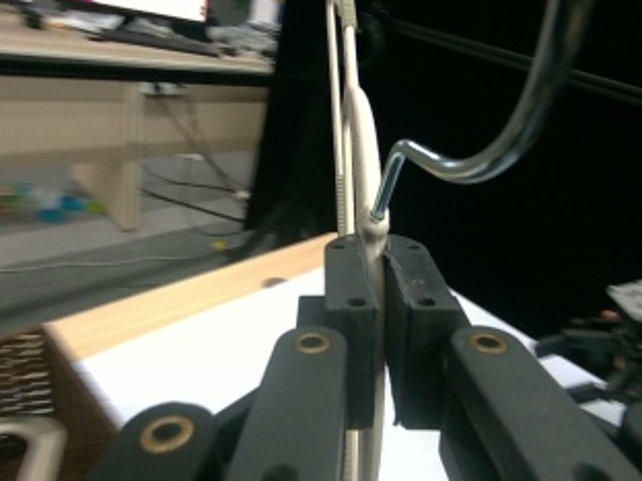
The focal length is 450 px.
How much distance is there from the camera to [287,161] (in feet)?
5.45

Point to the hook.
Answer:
(490,165)

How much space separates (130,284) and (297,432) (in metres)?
1.69

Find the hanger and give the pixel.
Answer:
[367,179]

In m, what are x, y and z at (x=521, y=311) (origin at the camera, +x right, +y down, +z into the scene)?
(0.492, 0.174, 1.076)

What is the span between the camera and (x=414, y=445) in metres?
0.49

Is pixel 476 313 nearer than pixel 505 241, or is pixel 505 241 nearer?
pixel 476 313

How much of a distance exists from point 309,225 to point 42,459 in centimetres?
137.5

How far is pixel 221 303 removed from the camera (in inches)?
25.82

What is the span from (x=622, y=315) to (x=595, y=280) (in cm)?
51.7

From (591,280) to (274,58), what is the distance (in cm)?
109.6

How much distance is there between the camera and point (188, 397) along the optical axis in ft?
1.59

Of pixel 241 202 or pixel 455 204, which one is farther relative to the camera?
pixel 241 202

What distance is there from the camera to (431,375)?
8.0cm

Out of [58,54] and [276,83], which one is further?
[276,83]

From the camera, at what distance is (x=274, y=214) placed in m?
1.80

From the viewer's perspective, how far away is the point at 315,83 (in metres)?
1.51

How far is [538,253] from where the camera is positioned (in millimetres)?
1032

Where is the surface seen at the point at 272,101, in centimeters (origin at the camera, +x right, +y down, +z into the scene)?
(-16.3, -47.1, 152.0)
